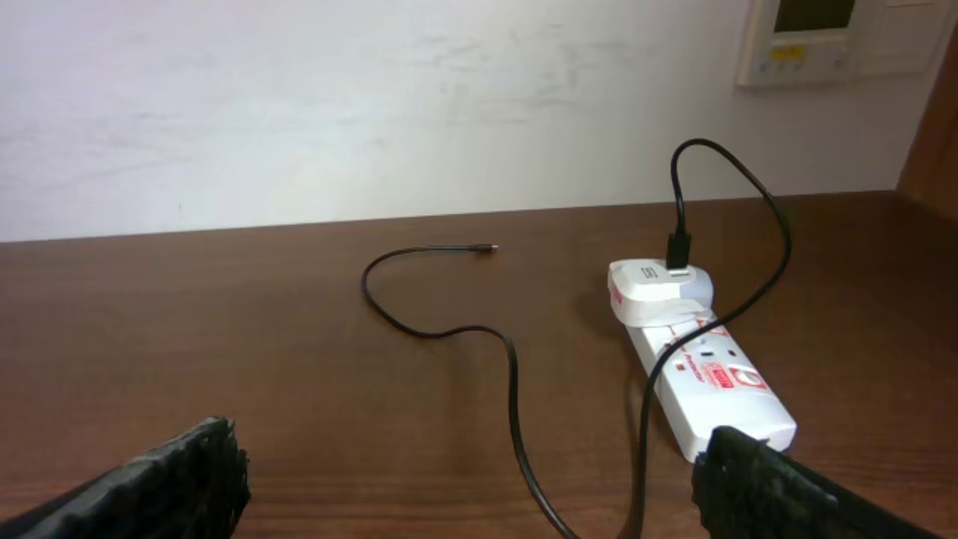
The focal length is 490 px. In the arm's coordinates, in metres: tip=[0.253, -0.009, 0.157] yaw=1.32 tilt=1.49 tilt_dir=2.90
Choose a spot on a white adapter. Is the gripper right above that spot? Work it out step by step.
White adapter: pixel (713, 391)
Where the gripper would land: below the picture
Offset right in the picture ≈ 0.138 m
Offset up in the picture ≈ 0.159 m
Picture right, in the arm's axes = (cos(yaw), sin(yaw)) = (cos(1.32), sin(1.32)) = (0.248, 0.969)
Picture up, in the arm's axes = (-sin(yaw), cos(yaw)) = (-0.969, 0.248)
Move = offset right * picture right + offset up * picture up = 0.138 * (0.248, 0.969) + 0.159 * (-0.969, 0.248) = (-0.120, 0.173) m
Target = tip + move = (0.253, -0.009) + (-0.120, 0.173) = (0.133, 0.164) m
Distance to move = sqrt((-0.120)^2 + 0.173^2) = 0.211 m
Lined up (within 0.02 m)? 0.211 >= 0.02, so no
